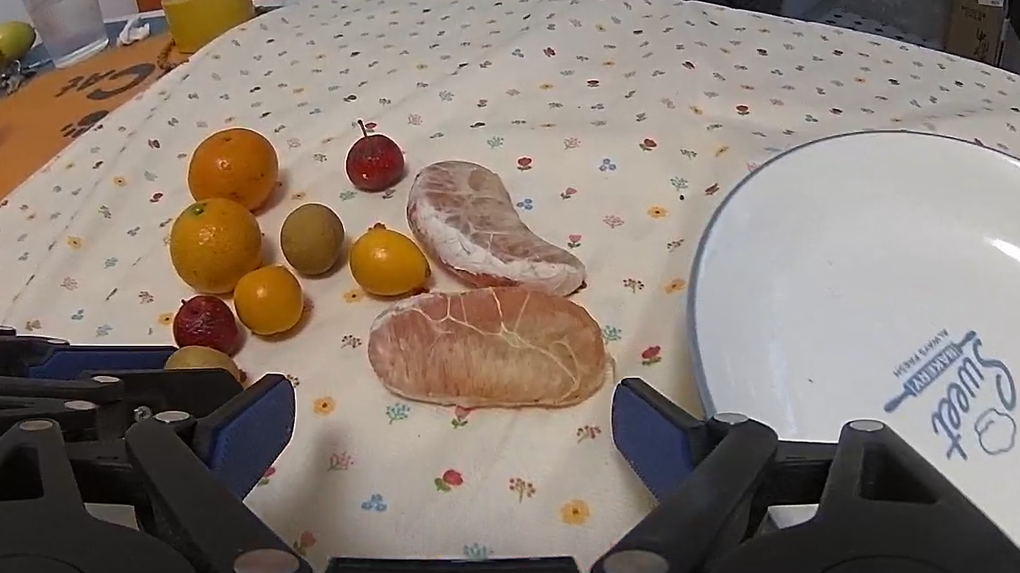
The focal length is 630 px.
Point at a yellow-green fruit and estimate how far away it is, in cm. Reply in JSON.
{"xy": [310, 236], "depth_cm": 23.7}
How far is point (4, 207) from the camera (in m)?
0.33
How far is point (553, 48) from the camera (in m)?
0.37
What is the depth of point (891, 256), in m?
0.19
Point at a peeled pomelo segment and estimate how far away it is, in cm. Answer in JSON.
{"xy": [488, 346], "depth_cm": 18.6}
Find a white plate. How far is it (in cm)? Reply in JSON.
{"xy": [914, 281], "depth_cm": 18.0}
